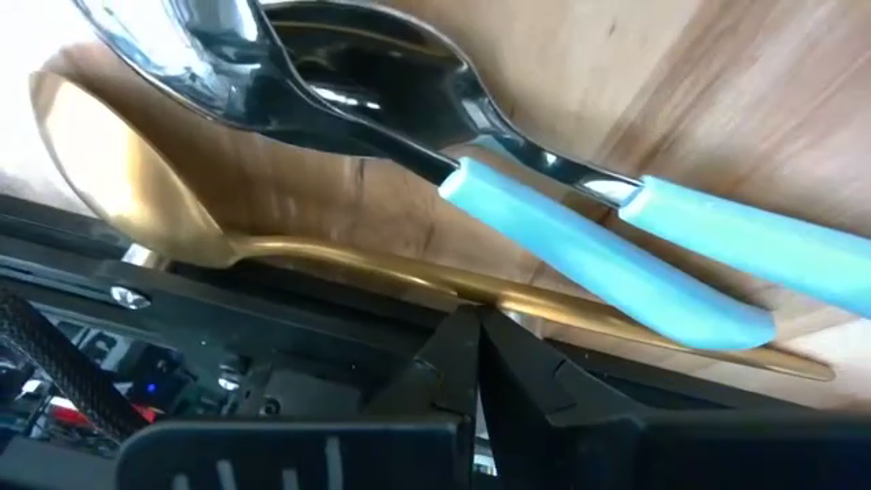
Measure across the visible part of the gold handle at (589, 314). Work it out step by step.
True span ≈ 16.8 cm
Endpoints: (235, 237), (828, 366)
Span in pixels = √((828 − 235)² + (366 − 237)²) = 607 px
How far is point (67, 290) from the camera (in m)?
0.134
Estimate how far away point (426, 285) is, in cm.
11.2
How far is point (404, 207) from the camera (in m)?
0.100
